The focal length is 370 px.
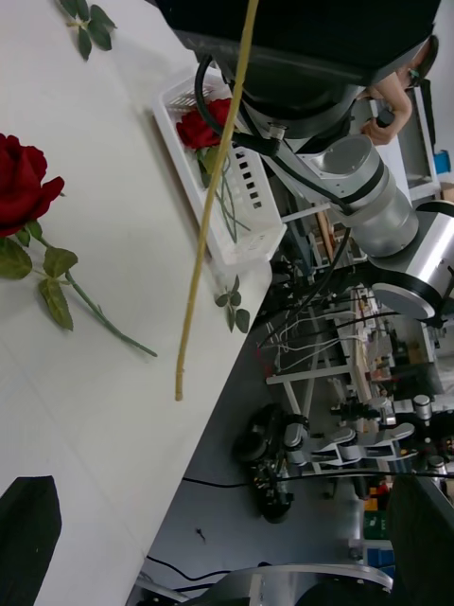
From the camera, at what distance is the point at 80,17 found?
0.534 meters

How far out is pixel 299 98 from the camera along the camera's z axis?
19.7 cm

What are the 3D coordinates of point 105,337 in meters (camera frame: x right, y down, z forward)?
(-0.143, 0.041, 0.443)

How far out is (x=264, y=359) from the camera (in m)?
2.963

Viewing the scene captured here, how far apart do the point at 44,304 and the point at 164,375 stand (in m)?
0.210

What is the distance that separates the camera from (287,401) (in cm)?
319.9

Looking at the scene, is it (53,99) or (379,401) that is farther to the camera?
(379,401)

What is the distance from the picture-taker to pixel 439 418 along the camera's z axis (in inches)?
81.54

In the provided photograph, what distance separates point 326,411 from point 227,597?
394.9 centimetres

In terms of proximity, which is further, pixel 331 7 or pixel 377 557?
pixel 377 557

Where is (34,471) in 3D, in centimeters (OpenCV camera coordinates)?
(-16.9, 14.9, 32.7)

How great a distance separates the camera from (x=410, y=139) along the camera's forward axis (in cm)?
481.1

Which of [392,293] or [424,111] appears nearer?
[392,293]

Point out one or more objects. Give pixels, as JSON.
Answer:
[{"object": "red flower", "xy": [200, 127]}]

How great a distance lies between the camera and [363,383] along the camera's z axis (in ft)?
8.699

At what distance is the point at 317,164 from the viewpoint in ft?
1.180

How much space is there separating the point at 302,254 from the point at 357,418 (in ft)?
8.794

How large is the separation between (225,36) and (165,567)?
1.798 meters
